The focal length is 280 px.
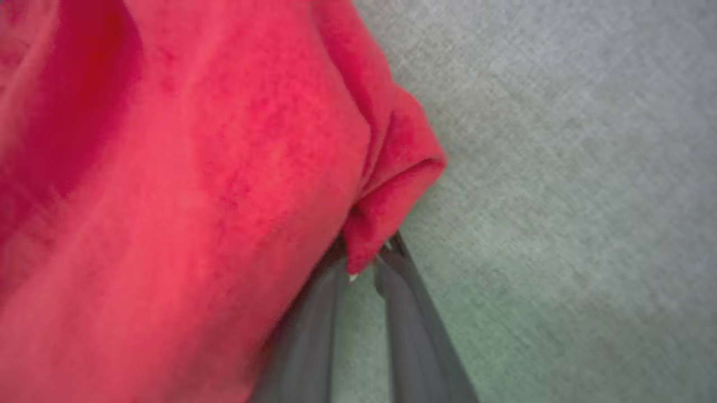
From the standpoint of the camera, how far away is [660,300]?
0.257 feet
